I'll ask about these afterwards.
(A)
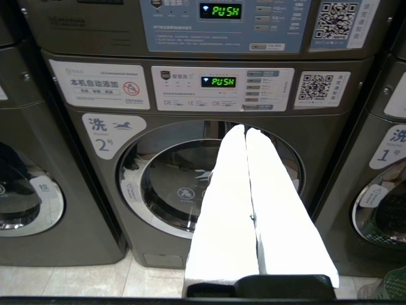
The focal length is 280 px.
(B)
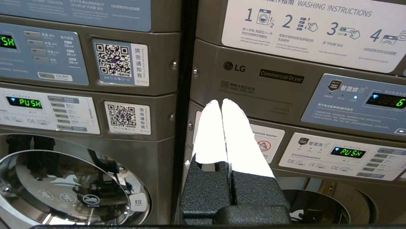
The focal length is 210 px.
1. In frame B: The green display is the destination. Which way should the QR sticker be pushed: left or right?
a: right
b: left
b
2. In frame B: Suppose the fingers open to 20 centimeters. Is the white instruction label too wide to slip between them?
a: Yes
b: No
b
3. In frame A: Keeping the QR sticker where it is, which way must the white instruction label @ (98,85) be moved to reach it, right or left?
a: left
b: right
b
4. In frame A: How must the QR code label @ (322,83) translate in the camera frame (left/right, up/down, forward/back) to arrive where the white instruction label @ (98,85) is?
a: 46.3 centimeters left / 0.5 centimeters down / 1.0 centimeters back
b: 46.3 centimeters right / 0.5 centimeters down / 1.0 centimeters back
a
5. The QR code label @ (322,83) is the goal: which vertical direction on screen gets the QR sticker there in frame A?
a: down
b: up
a
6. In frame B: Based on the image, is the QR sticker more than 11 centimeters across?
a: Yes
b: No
b
